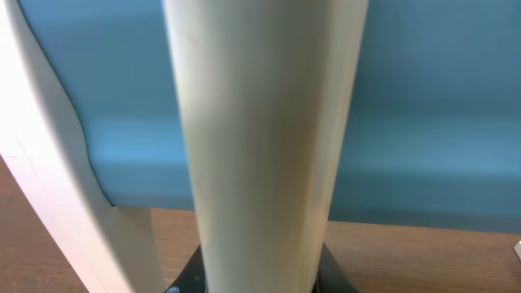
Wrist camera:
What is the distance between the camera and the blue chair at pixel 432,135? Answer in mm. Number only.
56
